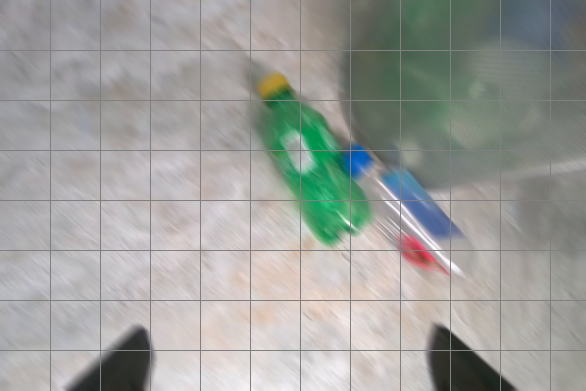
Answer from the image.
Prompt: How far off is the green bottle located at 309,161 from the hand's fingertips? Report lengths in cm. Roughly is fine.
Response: 18 centimeters

